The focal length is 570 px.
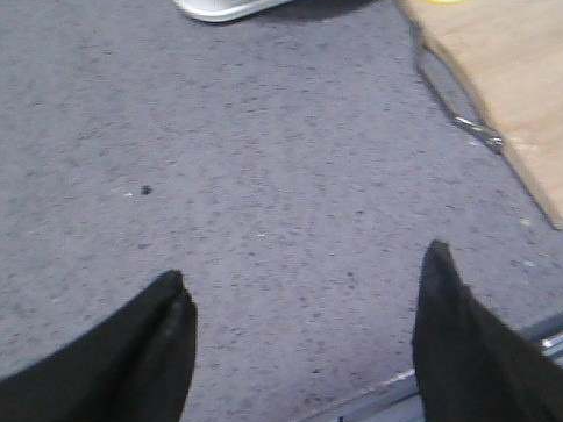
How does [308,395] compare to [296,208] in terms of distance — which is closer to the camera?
[308,395]

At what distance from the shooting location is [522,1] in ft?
1.32

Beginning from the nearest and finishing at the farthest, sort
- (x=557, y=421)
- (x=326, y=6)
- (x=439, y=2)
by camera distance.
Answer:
(x=557, y=421), (x=439, y=2), (x=326, y=6)

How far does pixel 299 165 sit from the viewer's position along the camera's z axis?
14.74 inches

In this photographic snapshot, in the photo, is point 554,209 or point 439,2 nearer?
point 554,209

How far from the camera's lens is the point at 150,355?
9.6cm

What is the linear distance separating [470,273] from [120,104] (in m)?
0.26

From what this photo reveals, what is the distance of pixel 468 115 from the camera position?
37.4 cm

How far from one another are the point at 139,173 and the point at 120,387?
0.31 metres

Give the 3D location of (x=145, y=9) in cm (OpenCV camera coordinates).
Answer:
(-10.7, -15.9, 45.3)

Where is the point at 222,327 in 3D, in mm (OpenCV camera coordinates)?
(-33, 66, 330)

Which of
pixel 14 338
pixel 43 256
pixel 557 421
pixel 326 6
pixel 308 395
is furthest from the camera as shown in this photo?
pixel 326 6

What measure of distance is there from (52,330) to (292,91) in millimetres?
216

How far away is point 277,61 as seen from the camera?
1.371ft

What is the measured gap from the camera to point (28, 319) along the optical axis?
1.126 ft

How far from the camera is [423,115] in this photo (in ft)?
1.26

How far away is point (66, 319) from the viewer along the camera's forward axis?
0.34 metres

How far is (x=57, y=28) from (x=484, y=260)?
360 mm

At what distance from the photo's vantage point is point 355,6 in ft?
1.43

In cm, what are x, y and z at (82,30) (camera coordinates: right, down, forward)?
(-15.4, -14.0, 44.9)

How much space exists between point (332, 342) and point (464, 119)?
17.2cm

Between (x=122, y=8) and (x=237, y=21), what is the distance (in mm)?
94

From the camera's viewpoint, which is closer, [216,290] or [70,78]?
[216,290]
